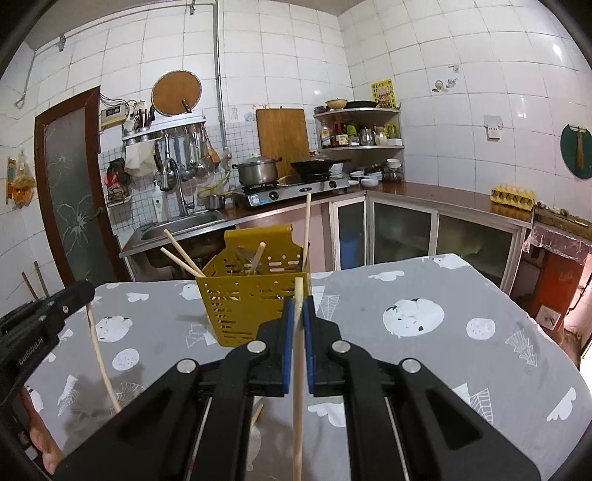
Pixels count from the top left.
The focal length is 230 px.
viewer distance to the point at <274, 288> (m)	0.3
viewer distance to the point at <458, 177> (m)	1.3
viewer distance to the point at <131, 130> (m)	1.0
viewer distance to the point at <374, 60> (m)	1.5
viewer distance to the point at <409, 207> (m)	1.2
